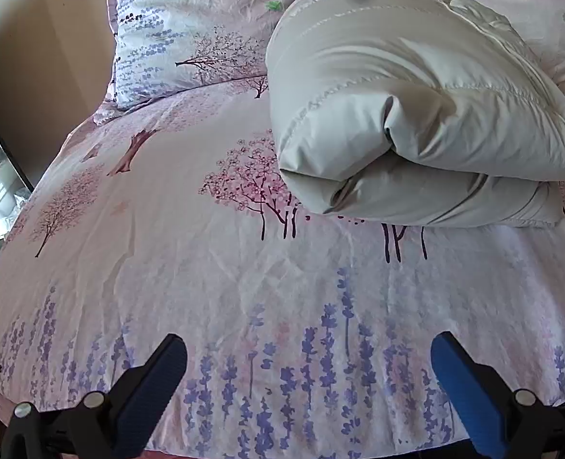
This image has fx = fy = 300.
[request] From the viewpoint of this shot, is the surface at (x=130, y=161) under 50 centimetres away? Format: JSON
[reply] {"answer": true}
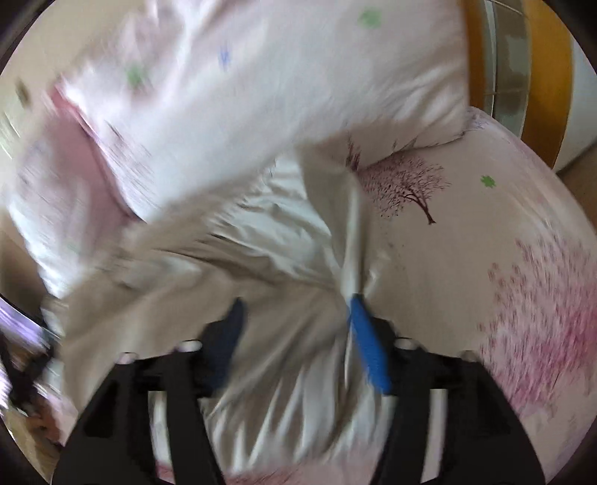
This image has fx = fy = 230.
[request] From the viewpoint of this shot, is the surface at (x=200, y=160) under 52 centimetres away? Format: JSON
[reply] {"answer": true}
